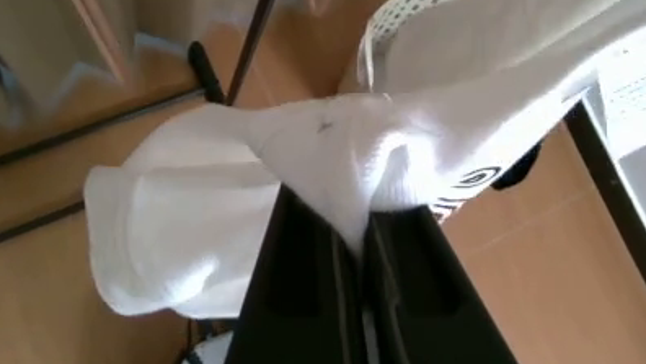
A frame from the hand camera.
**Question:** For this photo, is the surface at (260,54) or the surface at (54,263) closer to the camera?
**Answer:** The surface at (54,263) is closer.

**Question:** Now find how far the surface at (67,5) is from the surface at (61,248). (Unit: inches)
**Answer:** Around 20.8in.

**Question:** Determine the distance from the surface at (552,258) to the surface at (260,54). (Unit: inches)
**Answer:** Close to 38.9in.

